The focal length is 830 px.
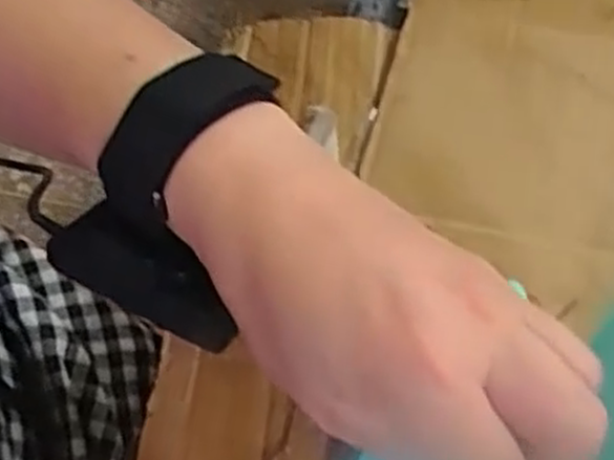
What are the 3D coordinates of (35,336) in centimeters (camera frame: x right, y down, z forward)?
(-13.0, 5.1, 42.7)

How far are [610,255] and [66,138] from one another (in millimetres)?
205

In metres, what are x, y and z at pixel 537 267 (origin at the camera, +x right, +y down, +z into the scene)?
(0.091, 0.015, 0.319)

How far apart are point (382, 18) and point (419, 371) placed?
230 mm

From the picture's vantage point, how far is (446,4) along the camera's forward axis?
0.381 m

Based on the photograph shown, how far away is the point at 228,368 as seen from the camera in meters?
0.328

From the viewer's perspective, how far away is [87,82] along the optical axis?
0.280 meters

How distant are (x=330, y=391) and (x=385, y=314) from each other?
0.098 feet

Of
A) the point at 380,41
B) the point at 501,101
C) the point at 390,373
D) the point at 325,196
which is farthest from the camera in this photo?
the point at 380,41

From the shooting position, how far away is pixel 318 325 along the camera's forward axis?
23.7cm

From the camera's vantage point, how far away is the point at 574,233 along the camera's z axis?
12.73 inches

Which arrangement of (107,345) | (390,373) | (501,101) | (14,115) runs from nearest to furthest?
(390,373) < (14,115) < (501,101) < (107,345)

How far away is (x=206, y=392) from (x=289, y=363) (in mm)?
88

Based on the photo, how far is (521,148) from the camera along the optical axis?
13.65 inches

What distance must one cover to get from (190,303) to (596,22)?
220 millimetres

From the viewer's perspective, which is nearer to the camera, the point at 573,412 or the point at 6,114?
the point at 573,412

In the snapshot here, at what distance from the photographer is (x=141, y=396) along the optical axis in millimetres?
463

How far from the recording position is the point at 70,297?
0.476m

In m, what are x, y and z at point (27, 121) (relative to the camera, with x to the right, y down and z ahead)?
(-0.094, -0.038, 0.295)

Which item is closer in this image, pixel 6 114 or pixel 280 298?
pixel 280 298

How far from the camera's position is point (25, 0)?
11.67 inches

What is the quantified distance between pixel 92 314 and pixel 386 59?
216mm

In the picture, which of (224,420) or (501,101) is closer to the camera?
(224,420)
